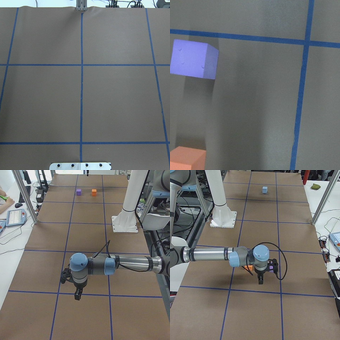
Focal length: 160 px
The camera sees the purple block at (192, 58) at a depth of 27.8 cm.
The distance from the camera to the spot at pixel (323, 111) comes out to 31.9 cm.
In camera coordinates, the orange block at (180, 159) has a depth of 28.7 cm.
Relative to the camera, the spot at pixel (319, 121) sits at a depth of 32.0 cm.
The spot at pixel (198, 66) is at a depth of 27.7 cm.
